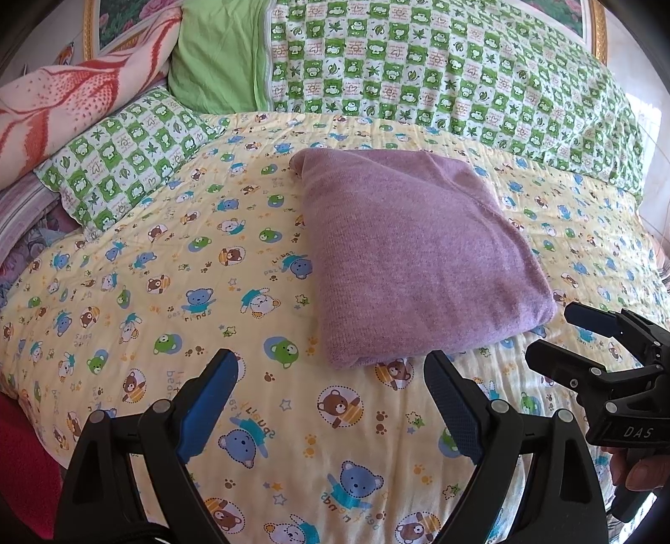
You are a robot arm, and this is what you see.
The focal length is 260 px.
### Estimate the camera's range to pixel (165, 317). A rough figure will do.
About 0.22 m.

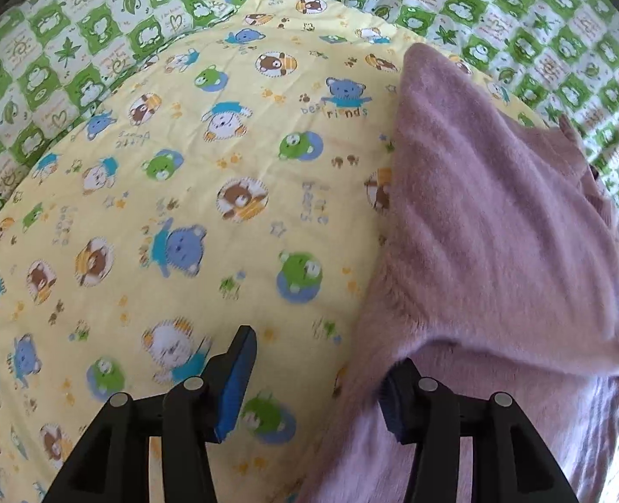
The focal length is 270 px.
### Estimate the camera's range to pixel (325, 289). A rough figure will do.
About 0.14 m.

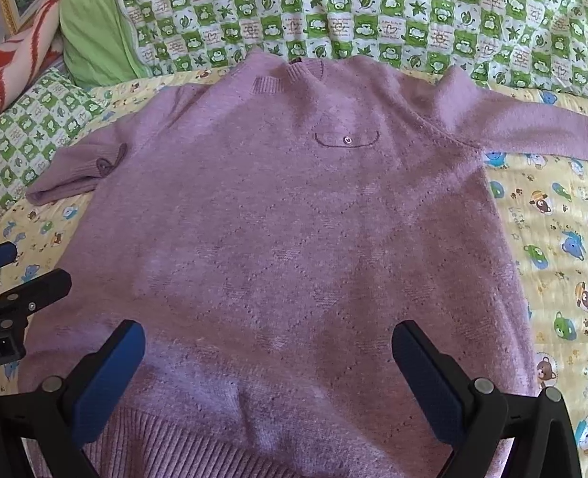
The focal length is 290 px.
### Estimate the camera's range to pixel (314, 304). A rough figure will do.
About 0.20 m.

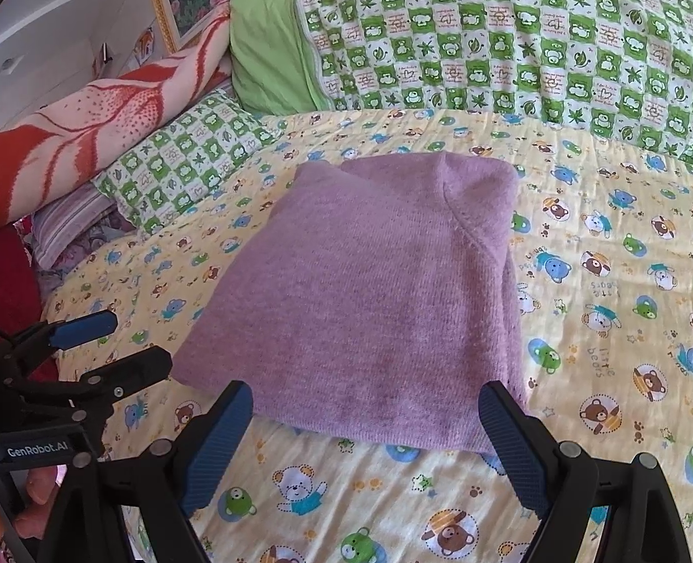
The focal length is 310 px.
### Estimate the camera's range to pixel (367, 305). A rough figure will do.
About 0.18 m.

